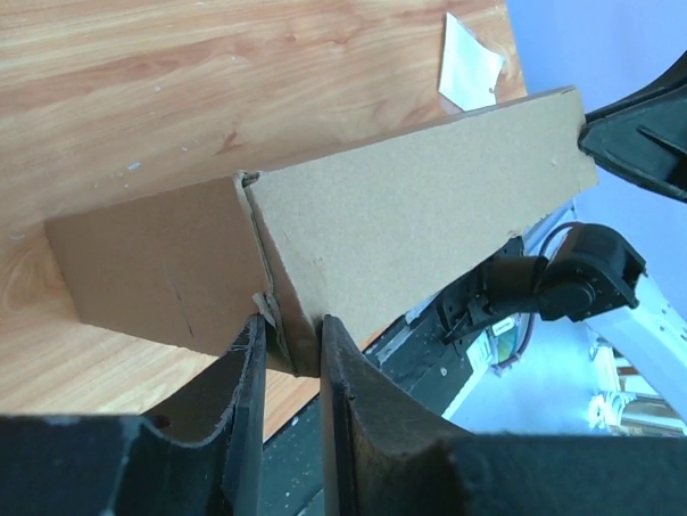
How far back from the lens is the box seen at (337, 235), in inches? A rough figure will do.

Around 6 inches.

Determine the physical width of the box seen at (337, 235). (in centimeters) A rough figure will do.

Around 6 centimeters.

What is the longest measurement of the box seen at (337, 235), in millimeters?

Around 270 millimeters.

